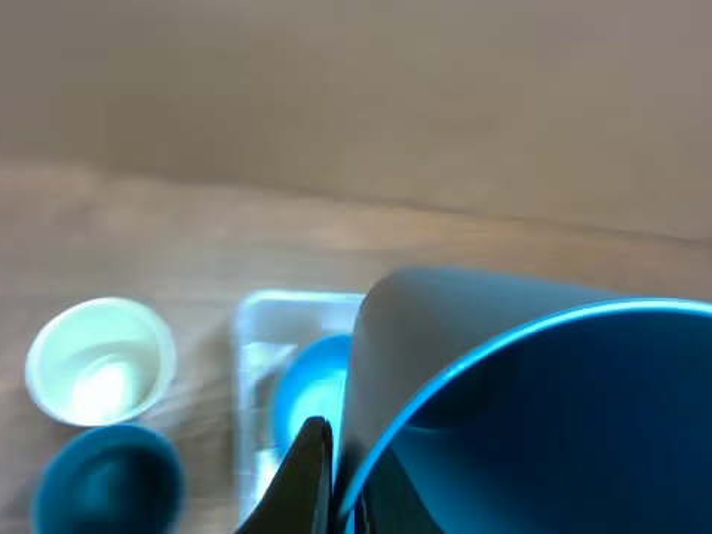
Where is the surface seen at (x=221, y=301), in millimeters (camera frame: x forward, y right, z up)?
(551, -154, -40)

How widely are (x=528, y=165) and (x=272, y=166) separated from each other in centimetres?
33.9

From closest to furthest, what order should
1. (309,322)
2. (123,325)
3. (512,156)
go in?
(123,325)
(309,322)
(512,156)

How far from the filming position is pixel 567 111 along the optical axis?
55.0 cm

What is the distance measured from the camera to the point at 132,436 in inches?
14.20

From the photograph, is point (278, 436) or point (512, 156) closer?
point (278, 436)

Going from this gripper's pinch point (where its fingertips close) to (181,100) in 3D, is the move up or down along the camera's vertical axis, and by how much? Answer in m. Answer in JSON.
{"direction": "up", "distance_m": 0.202}

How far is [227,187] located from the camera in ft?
2.007

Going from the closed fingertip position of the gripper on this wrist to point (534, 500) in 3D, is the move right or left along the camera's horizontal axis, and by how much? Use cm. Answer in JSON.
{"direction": "right", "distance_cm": 5.3}

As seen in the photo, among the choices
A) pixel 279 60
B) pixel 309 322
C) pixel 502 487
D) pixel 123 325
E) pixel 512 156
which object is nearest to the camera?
pixel 502 487

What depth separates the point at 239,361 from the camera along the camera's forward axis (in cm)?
52.1

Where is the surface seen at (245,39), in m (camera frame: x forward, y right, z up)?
(0.416, -0.096, 0.198)

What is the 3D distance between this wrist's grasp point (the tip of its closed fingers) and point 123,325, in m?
0.361

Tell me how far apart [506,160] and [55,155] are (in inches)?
21.61

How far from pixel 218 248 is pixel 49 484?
0.310m

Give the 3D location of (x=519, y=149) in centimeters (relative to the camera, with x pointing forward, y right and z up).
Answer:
(61.2, 20.7, 14.9)

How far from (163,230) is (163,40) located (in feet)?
0.720

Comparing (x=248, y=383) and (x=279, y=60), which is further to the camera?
(x=248, y=383)

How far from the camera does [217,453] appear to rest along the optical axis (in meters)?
0.489

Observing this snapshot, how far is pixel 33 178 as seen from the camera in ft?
1.715

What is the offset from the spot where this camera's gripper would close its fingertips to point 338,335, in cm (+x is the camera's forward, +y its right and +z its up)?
(39.0, -1.5, -3.5)

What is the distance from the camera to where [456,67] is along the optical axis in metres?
0.470

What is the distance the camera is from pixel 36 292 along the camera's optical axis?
1.578 ft

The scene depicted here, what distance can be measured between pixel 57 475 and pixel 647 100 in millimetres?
665

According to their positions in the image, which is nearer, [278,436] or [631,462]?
[631,462]

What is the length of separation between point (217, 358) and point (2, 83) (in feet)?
1.101

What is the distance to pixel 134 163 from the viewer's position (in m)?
0.571
